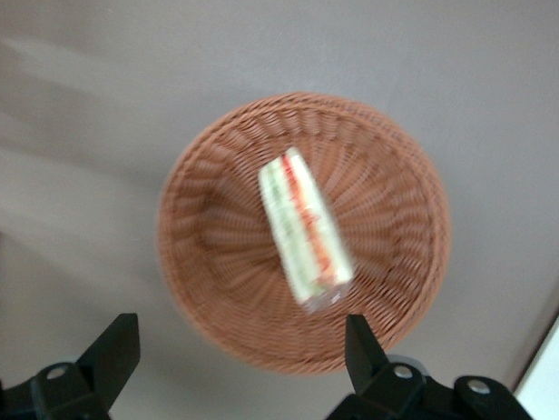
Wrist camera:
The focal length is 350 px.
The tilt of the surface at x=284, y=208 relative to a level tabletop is 47 deg.
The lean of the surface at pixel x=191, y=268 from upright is 36 deg.
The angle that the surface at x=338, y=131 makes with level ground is 60 deg.
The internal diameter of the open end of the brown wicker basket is 27.3 cm.
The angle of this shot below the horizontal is 79 deg.
